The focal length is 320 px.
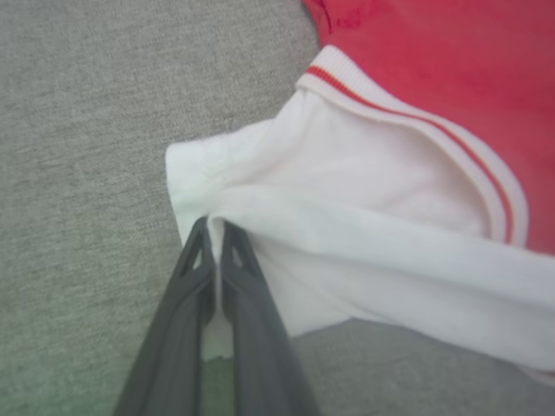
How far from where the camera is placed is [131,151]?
10.3cm

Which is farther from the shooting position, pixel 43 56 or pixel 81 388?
pixel 43 56

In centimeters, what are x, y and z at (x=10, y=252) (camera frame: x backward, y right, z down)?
(-8.9, -8.3, 1.4)

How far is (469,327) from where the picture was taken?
10.3cm

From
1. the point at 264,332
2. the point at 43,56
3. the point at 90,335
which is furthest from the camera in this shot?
the point at 43,56

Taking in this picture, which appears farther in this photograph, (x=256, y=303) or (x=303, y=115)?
(x=303, y=115)

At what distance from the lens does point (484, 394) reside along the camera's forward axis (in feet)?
0.329

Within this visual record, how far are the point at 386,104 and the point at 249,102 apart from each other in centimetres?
4.7

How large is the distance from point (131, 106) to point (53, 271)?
0.198ft

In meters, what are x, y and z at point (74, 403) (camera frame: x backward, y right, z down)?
(-0.083, -0.056, 0.055)

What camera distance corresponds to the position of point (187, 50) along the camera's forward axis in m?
0.117

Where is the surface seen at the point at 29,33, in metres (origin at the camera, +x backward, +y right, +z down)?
(-0.113, -0.098, -0.070)

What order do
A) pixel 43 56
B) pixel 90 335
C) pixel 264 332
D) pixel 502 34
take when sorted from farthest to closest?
1. pixel 502 34
2. pixel 43 56
3. pixel 90 335
4. pixel 264 332

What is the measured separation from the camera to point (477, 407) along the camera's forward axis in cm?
9.9

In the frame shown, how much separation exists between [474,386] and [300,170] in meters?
0.082

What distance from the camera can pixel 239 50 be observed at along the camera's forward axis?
119 mm

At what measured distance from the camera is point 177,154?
103 millimetres

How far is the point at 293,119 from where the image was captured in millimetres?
112

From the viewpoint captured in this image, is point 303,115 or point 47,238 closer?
point 47,238

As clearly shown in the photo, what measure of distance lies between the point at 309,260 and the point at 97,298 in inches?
2.54

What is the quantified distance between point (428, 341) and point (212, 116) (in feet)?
0.323

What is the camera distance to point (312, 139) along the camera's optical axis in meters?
0.114
